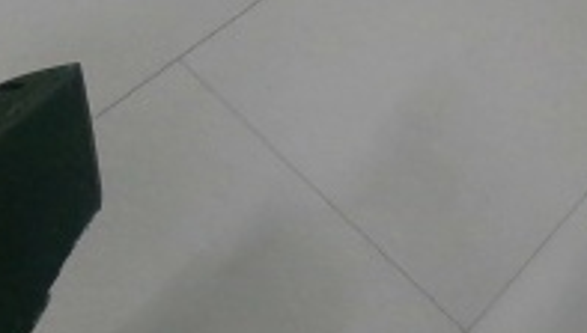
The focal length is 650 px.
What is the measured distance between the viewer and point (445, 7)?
0.172 meters

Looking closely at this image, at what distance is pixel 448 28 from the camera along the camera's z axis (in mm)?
169

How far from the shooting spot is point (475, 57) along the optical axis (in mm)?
165

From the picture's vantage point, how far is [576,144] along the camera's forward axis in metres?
0.155

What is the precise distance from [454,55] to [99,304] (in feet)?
0.341

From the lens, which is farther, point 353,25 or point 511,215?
point 353,25

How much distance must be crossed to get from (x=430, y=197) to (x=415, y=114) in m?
0.022

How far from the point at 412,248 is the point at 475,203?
1.9 centimetres

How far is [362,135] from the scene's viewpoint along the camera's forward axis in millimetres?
154

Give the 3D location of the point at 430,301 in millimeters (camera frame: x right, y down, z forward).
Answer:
(29, 29, 137)

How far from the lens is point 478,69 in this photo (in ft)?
0.536

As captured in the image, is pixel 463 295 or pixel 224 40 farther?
pixel 224 40

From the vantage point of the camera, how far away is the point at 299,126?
0.506 feet

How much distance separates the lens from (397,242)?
0.467 ft

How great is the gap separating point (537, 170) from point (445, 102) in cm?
2.7

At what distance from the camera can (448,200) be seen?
0.147 meters

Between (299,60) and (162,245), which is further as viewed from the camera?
(299,60)

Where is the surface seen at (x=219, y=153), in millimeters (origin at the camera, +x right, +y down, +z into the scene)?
(-17, -3, 150)

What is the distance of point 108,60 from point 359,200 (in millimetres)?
70

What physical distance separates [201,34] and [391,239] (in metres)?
0.071

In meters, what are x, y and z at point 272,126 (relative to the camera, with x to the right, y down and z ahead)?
(-0.005, -0.010, 0.154)
